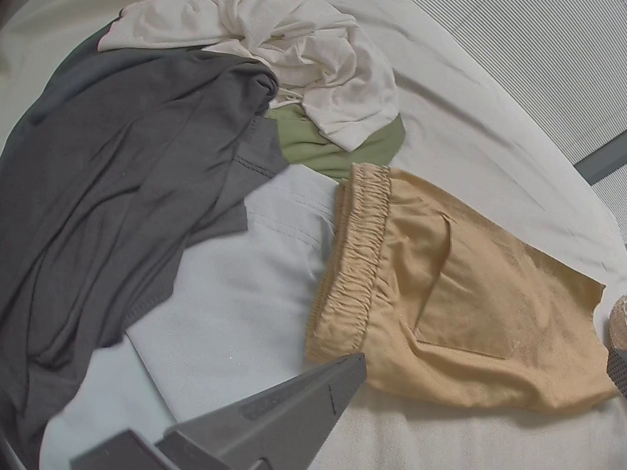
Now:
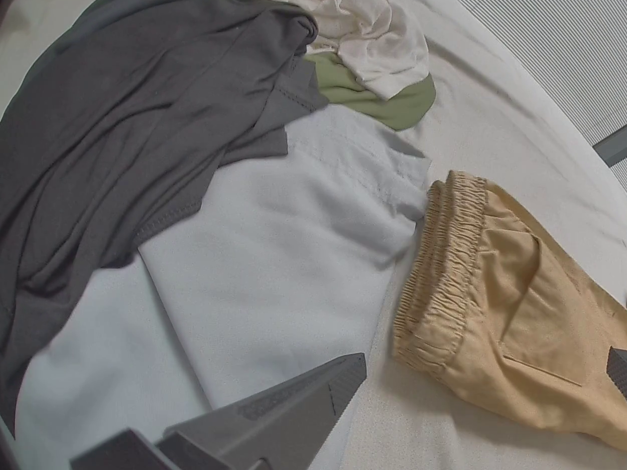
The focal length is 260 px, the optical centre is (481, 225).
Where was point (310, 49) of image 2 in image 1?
[274, 103]
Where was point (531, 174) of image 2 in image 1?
[505, 208]
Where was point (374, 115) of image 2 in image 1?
[339, 168]
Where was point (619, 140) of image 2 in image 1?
[603, 156]
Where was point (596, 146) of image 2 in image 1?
[578, 163]
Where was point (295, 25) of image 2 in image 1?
[255, 85]
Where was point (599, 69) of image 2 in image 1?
[581, 88]
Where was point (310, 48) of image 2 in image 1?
[273, 102]
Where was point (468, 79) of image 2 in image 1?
[441, 111]
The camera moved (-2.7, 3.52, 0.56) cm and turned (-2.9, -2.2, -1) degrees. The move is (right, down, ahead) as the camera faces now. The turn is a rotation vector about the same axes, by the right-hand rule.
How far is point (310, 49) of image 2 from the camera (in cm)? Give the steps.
Match in image 1: (274, 103)
Lens distortion: too large to triangulate
Depth ≈ 18.0 cm
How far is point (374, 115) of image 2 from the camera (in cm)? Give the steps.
Match in image 1: (339, 168)
Lens distortion: too large to triangulate
Depth ≈ 21.9 cm
